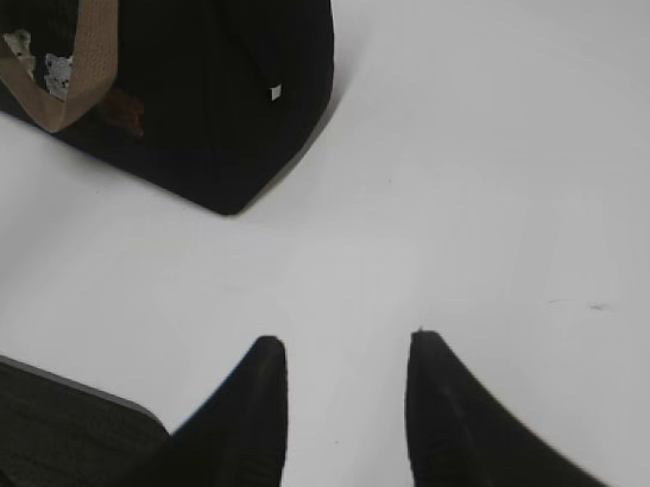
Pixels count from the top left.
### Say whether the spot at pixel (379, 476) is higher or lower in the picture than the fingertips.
Lower

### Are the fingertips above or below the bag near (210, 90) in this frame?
Below

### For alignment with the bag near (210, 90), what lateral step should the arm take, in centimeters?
Left 8.1 cm

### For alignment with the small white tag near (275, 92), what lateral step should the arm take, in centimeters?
Left 4.4 cm

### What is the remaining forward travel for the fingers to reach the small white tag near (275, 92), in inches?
12.0 in

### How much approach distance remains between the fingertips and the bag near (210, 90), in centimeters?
27.5 cm

